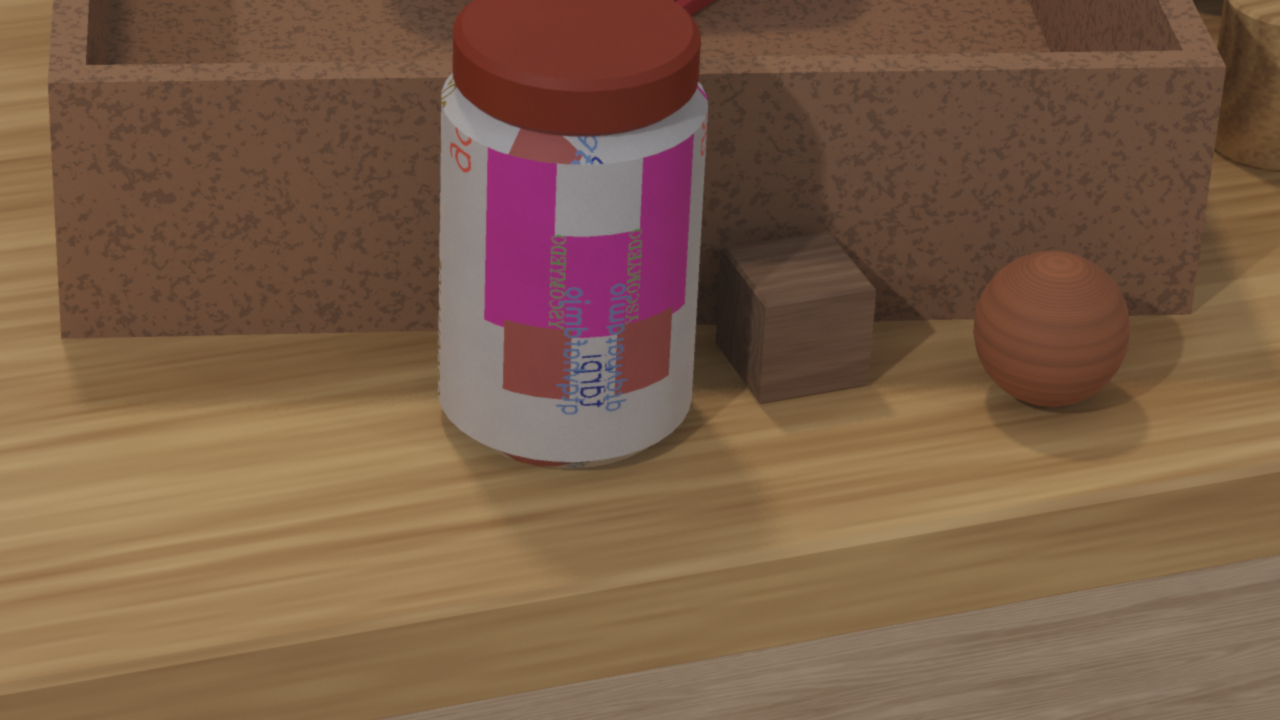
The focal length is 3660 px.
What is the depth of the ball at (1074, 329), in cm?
91.5
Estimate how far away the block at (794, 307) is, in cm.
94.4
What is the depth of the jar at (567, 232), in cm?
88.7
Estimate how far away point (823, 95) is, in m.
0.935
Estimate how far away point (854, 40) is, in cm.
110.4
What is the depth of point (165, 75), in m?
0.915
